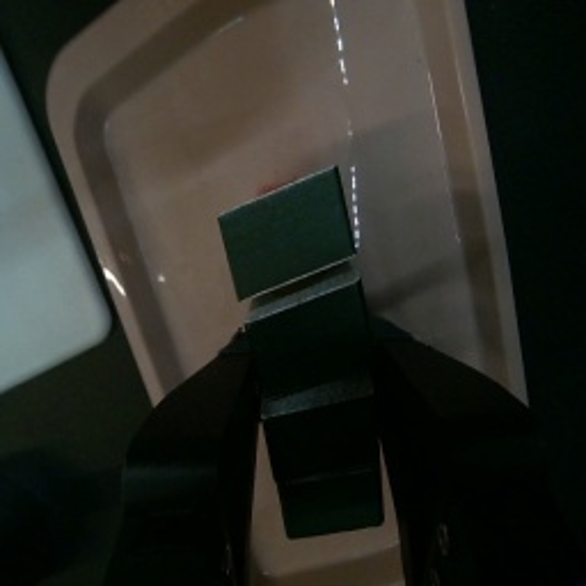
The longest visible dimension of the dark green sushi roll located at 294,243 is 3.4 cm.
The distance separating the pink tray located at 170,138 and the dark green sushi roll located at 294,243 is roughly 9.5 cm.
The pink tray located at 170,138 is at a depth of 16.2 cm.
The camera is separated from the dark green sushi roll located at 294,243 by 9.8 cm.
